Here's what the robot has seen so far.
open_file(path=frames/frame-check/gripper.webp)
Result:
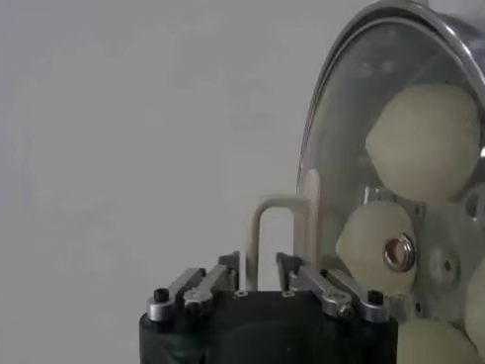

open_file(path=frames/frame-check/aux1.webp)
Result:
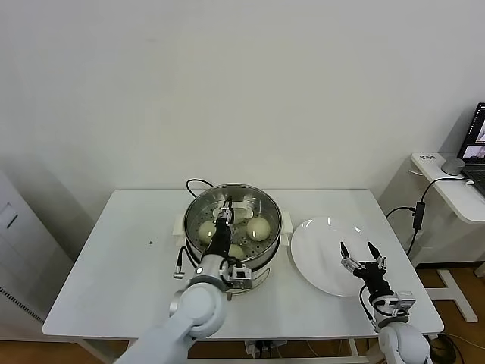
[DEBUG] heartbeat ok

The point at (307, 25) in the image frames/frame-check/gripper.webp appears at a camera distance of 558 mm.
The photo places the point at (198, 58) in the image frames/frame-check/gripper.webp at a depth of 539 mm.
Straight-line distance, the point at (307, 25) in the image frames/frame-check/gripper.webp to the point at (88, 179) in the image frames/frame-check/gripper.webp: 449 mm.
